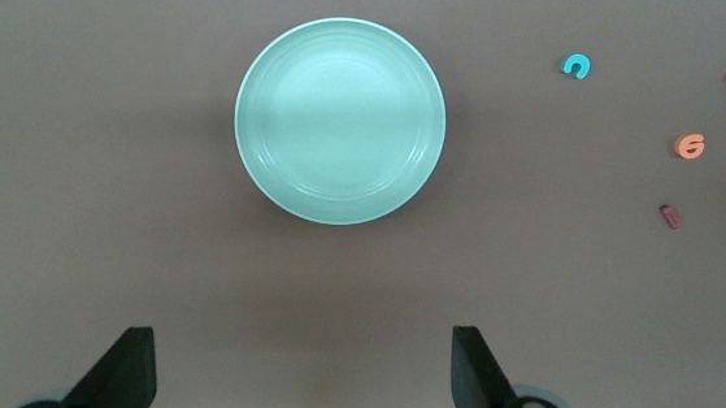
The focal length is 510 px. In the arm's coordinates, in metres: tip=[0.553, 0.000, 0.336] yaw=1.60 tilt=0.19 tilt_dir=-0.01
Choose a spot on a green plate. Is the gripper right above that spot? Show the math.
Green plate: at (339, 109)
Going straight down, the gripper lands at: (327, 114)
Gap right in the image ≈ 0.011 m
Gap up in the image ≈ 0.004 m
Image right, in the arm's axes = (cos(yaw), sin(yaw)) = (cos(1.60), sin(1.60)) = (-0.029, 1.000)
Image up, in the arm's axes = (-sin(yaw), cos(yaw)) = (-1.000, -0.029)
Move = gap right × image right + gap up × image up = 0.011 × (-0.029, 1.000) + 0.004 × (-1.000, -0.029) = (-0.004, 0.011) m
New position = tip + move = (0.553, 0.000) + (-0.004, 0.011) = (0.549, 0.011) m
Distance to move = √((-0.004)² + 0.011²) = 0.012 m
Lined up (within 0.02 m)? 0.012 < 0.02, so yes
